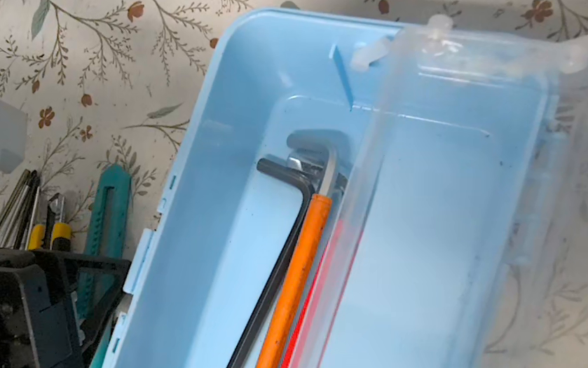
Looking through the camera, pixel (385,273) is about 261 mm away.
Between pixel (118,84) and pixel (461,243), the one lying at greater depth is pixel (118,84).
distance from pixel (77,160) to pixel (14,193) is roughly 56 mm
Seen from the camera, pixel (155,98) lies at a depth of 345 mm.
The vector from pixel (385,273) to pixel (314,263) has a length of 39 mm.
